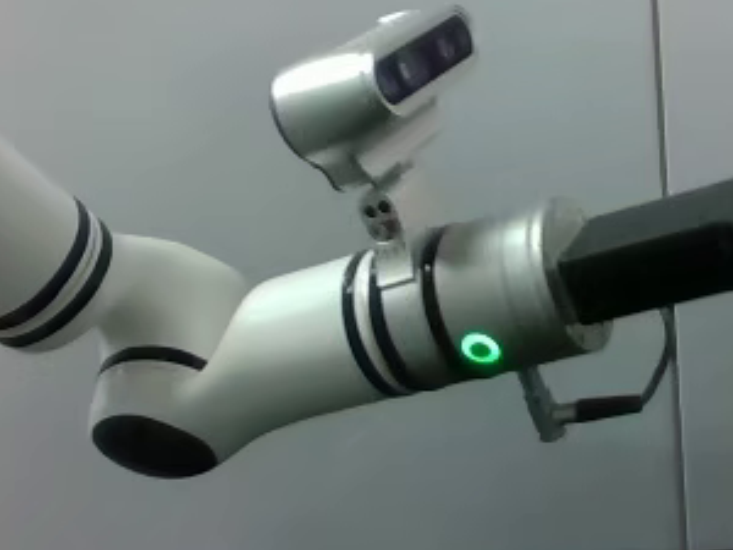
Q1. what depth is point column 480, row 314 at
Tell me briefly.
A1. 51.8 centimeters, roughly.

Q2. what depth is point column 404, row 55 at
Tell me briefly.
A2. 51.8 centimeters, roughly.

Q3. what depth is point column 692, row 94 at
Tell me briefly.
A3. 74.7 centimeters, roughly.

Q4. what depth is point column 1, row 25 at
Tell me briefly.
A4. 74.6 centimeters, roughly.

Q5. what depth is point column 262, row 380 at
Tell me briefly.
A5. 55.8 centimeters, roughly.

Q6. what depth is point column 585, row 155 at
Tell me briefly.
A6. 75.2 centimeters, roughly.

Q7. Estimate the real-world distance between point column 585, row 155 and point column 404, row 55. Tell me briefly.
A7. Close to 25.4 centimeters.

